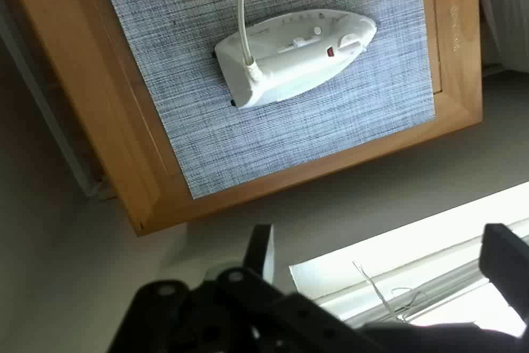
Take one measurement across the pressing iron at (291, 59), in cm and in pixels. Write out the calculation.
True size ≈ 17.8 cm
Edges: (215, 48), (345, 67)
Size in pixels = √((345 − 215)² + (67 − 48)²) = 131 px
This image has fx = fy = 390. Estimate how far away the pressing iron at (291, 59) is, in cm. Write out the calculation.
Depth = focal length × true size ÷ size in pixels = 390 × 17.8 ÷ 131 = 53.0 cm
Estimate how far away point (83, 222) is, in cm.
85.0
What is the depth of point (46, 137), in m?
0.838
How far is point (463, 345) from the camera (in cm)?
9.0
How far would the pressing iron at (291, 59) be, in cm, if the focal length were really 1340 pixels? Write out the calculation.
Depth = focal length × true size ÷ size in pixels = 1340 × 17.8 ÷ 131 = 182.1 cm
